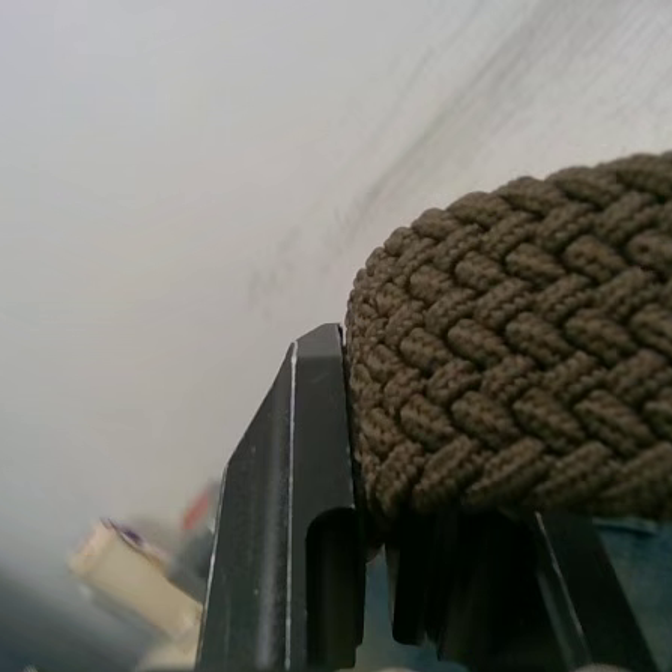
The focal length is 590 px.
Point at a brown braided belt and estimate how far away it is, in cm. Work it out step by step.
Position in the image: (579, 339)
Opposite edges: (577, 169), (577, 510)
Apparent size = 510 - 169 = 341 px
Actual size ≈ 3.5 cm
Depth = focal length * actual size / apparent size = 590 * 3.5 / 341 = 6.1 cm
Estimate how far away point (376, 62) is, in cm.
60.0
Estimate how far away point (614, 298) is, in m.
0.058
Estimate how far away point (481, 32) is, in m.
0.571
